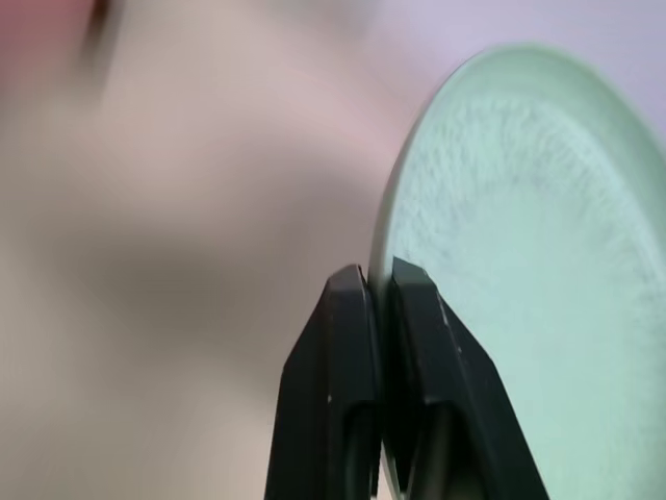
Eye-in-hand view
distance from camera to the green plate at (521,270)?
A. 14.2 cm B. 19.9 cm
A
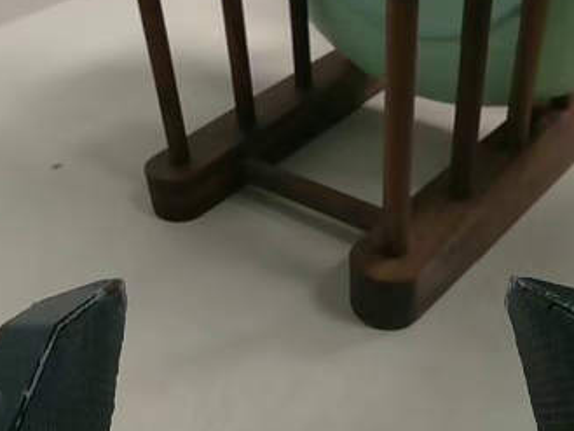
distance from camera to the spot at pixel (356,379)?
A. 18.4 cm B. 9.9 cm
A
